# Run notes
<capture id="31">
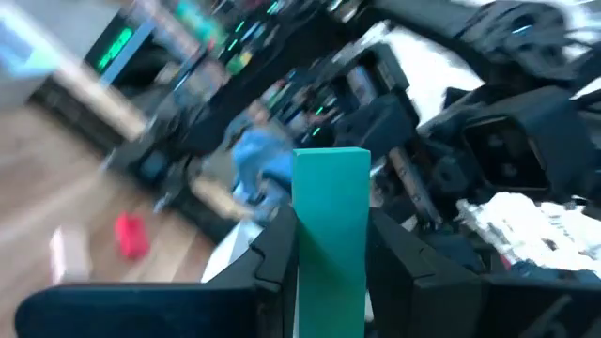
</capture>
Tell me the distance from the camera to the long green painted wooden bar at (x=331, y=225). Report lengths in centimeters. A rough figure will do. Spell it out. Ten centimetres.
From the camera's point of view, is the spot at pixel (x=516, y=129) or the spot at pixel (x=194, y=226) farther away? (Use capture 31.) The spot at pixel (x=194, y=226).
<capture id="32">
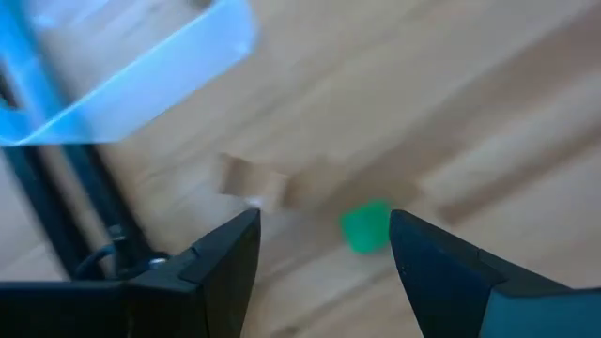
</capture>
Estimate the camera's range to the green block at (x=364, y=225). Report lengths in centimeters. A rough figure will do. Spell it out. Twenty-three centimetres.
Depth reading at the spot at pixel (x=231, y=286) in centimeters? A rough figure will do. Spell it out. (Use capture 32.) Eight centimetres.
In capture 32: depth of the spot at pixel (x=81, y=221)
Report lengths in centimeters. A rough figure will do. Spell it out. Twenty-eight centimetres.
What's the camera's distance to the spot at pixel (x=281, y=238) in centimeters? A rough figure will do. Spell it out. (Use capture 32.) Twenty-five centimetres.
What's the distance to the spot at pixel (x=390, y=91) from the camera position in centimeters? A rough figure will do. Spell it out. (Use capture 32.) Twenty-four centimetres.
